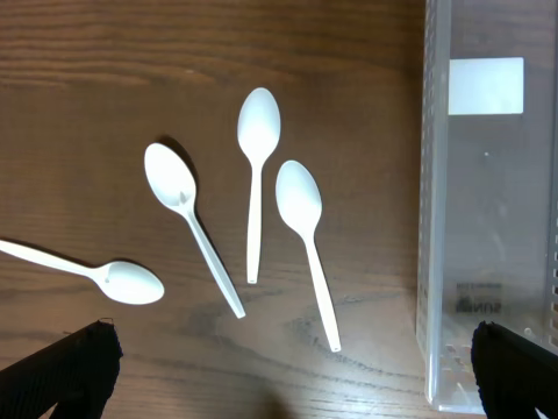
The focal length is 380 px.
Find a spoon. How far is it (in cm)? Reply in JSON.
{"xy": [127, 281], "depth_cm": 34.1}
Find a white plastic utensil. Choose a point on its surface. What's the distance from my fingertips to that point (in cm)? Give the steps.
Where the fingertips would meet: at (287, 343), depth ≈ 9.5 cm
White plastic utensil: at (170, 178), depth ≈ 32.5 cm
Forward = object depth - fingertip depth = 32.5 - 9.5 = 23.0 cm
Right of the fingertips ≈ -10.3 cm
Down from the fingertips ≈ -6.1 cm
Distance = √(forward² + right² + down²) = √(23.0² + (-10.3)² + (-6.1)²) = 25.9 cm
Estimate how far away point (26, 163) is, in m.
0.35
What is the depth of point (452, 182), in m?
0.31
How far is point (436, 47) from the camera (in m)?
0.24
